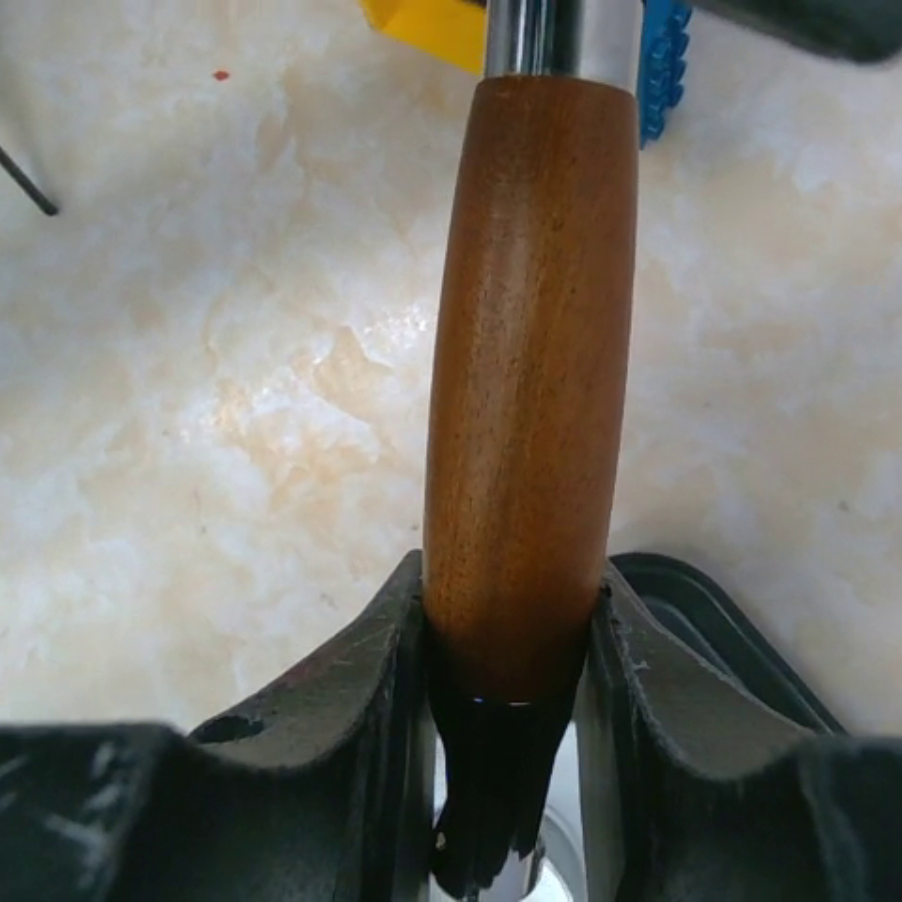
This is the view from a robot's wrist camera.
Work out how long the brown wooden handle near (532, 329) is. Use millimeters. approx. 78 millimeters
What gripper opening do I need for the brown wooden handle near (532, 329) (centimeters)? approx. 2.4 centimeters
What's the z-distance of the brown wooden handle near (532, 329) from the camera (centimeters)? approx. 9.7 centimeters
